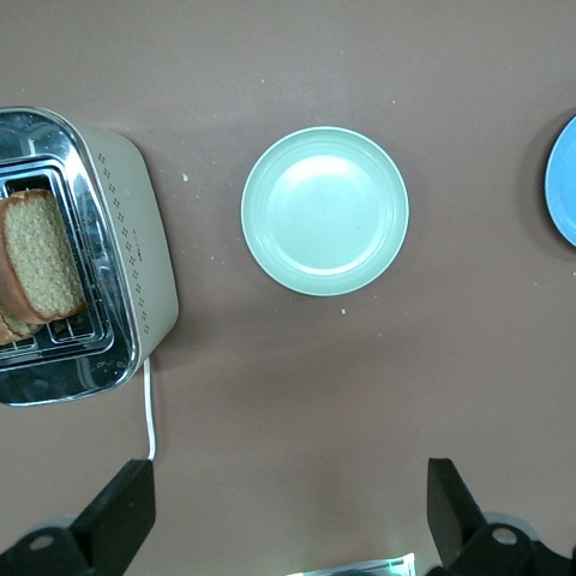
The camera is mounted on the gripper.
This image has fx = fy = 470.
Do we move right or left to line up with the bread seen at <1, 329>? Left
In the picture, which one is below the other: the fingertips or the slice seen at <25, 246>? The fingertips
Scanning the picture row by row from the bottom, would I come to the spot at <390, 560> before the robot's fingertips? Yes
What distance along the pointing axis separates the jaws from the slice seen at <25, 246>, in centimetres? Around 19.9 cm
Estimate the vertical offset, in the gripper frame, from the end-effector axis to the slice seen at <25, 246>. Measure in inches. 3.2 in up
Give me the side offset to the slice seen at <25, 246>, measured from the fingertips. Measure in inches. 8.6 in to the left
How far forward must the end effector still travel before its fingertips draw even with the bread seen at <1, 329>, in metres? Around 0.196 m
